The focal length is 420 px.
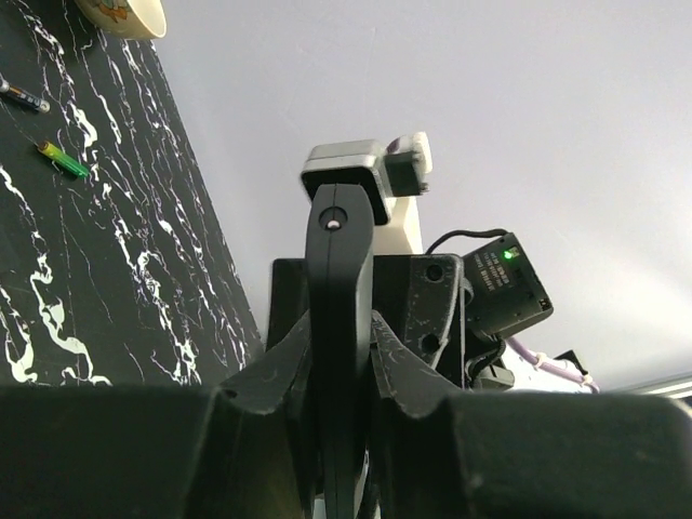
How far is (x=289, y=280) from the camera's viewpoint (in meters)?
0.216

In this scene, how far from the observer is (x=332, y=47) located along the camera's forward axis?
2.251ft

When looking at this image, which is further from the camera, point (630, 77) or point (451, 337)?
point (630, 77)

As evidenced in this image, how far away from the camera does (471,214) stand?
2.457ft

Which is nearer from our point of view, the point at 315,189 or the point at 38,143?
the point at 315,189

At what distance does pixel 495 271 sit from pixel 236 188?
57.4 centimetres

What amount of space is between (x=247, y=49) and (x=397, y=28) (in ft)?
0.812

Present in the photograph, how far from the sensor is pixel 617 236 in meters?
0.751

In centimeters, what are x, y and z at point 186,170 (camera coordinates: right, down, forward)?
(-23.7, -13.7, 61.7)

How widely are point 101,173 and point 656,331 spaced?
94.2cm

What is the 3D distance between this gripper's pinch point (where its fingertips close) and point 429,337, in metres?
0.051

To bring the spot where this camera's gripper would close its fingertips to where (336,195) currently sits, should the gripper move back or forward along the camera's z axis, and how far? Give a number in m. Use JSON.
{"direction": "back", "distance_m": 0.061}

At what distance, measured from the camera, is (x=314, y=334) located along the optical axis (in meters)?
0.082

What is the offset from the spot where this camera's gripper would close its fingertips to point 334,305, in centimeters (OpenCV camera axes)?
(0.0, -1.2, -7.1)

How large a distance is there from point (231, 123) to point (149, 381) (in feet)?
1.552

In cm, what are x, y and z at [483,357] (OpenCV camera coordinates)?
(9.9, 6.8, 30.6)

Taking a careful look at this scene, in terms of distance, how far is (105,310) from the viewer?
1.181 ft

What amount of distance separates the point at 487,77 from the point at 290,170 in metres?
0.364

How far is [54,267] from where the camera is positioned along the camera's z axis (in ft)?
1.038

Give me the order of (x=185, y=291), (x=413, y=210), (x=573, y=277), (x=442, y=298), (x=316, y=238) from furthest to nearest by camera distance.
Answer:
(x=573, y=277), (x=185, y=291), (x=413, y=210), (x=442, y=298), (x=316, y=238)

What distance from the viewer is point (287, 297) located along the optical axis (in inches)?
8.36

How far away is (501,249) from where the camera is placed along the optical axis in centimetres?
26.7

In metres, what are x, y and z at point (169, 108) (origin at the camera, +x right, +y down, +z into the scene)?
(-0.262, -0.227, 0.614)

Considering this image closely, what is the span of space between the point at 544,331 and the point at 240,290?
1.860 ft

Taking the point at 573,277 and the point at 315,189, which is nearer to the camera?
the point at 315,189

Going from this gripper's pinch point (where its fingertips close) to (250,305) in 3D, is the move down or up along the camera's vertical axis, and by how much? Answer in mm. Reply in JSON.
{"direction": "down", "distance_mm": 57}

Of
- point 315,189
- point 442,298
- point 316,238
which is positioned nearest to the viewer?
point 316,238
